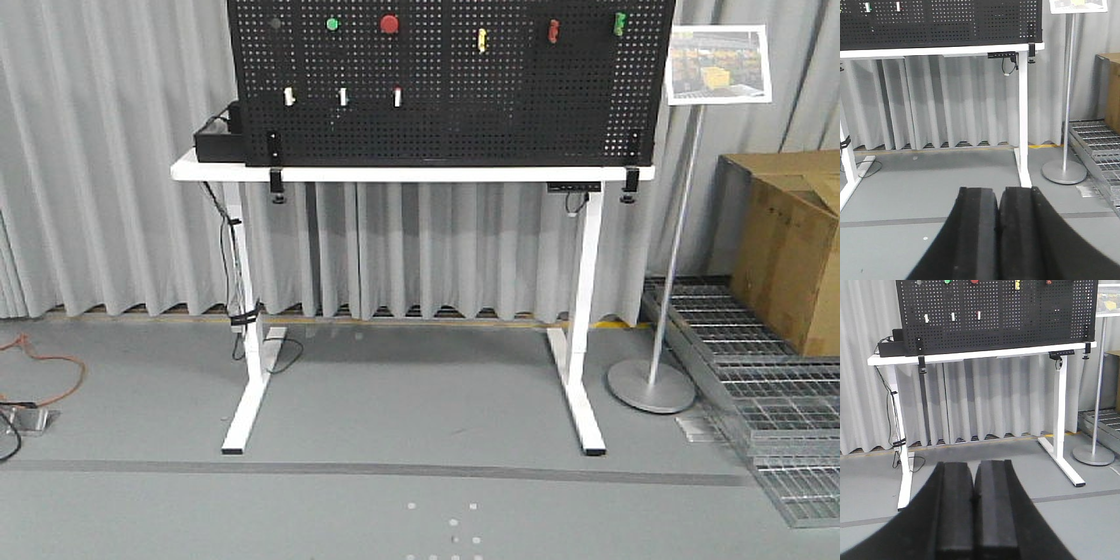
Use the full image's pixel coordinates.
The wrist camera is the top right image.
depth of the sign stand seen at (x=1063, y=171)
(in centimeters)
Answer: About 194.8 cm.
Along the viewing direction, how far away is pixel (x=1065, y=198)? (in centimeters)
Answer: Approximately 174.3 cm.
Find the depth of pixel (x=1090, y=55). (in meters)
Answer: It's 2.220 m away.
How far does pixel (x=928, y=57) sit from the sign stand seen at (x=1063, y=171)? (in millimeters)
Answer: About 1149 mm.
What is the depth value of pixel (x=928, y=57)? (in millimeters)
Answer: I'd estimate 2097 mm.
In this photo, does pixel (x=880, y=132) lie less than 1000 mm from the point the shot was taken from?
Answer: nope
